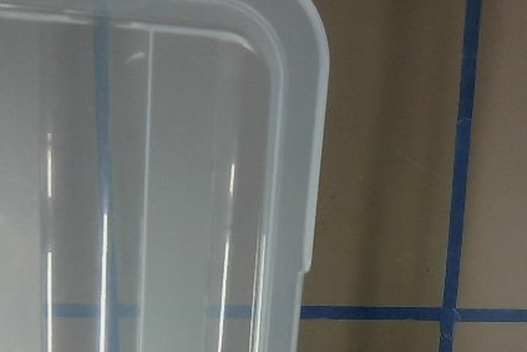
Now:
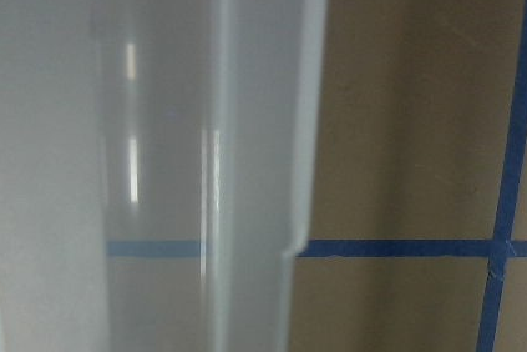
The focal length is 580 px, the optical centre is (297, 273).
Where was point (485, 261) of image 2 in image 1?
[437, 324]
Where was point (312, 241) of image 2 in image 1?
[307, 306]
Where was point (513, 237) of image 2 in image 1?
[458, 306]
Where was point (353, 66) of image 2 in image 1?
[337, 182]
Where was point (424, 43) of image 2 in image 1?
[387, 167]
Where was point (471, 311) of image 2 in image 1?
out of view
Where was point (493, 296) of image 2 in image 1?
out of view
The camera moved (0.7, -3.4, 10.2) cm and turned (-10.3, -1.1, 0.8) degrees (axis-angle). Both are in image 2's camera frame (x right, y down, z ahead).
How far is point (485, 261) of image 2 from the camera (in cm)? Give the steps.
Match in image 1: (437, 324)
Lens distortion: small
Corrected for the turn = (437, 324) rotated by (10.3, 1.1, -0.8) degrees = (449, 217)
Disparity in y = 217 - 261 = -44 px
Pixels from centre = 217 - 273 = -56 px
Depth = (focal length * move down - pixels from centre * move ahead) / disparity = (580 * (-3.4) - (-56) * 10.2) / (-44) = (-1972 - (-571.2)) / (-44) = -1400.8 / (-44) = 31.8 cm
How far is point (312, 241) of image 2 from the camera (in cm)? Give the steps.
Match in image 1: (307, 306)
Lens distortion: small
Corrected for the turn = (307, 306) rotated by (10.3, 1.1, -0.8) degrees = (318, 201)
Disparity in y = 201 - 241 = -40 px
Pixels from centre = 201 - 273 = -72 px
Depth = (focal length * move down - pixels from centre * move ahead) / disparity = (580 * (-3.4) - (-72) * 10.2) / (-40) = (-1972 - (-734.4)) / (-40) = -1237.6 / (-40) = 30.9 cm
